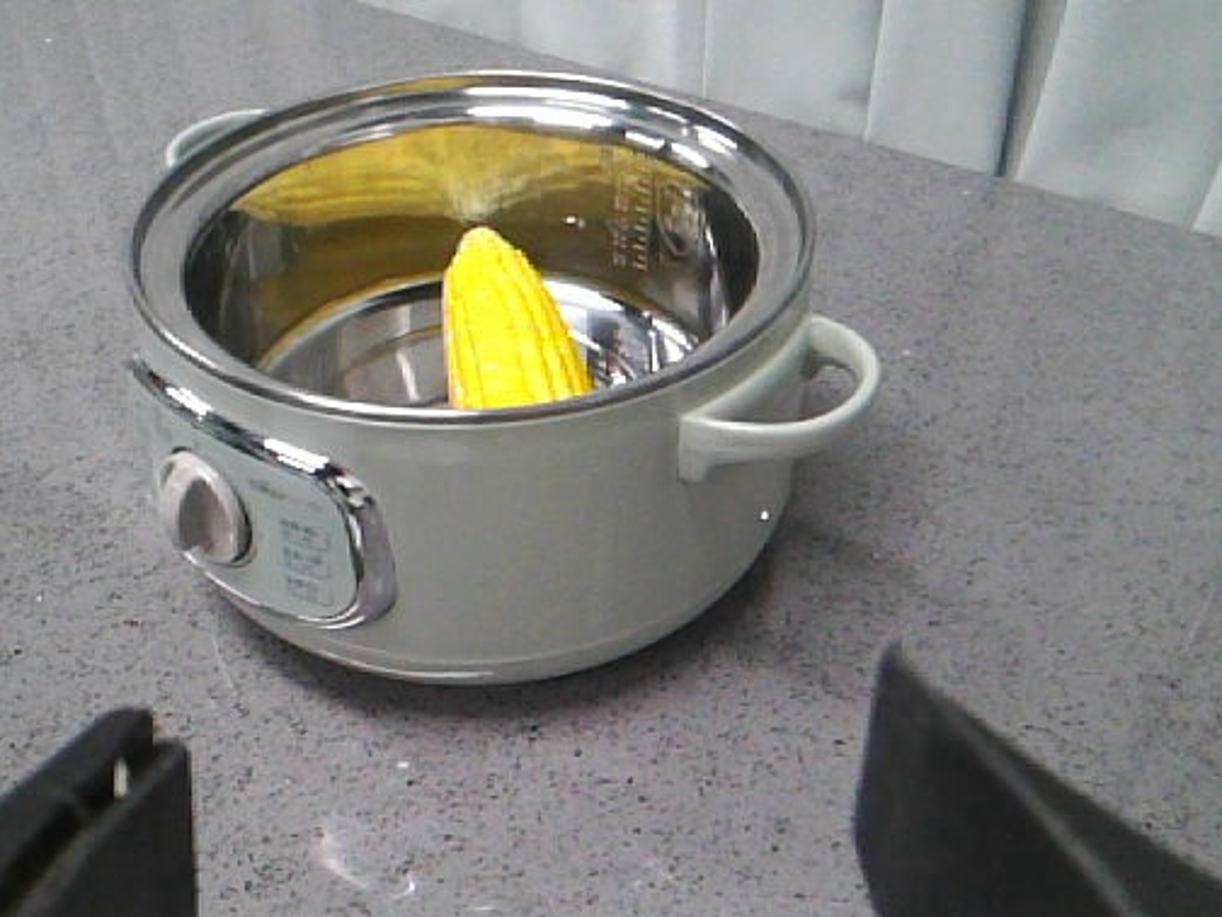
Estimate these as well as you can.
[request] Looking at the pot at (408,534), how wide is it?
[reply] 217 millimeters
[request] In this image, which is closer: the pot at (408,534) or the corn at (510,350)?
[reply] The pot
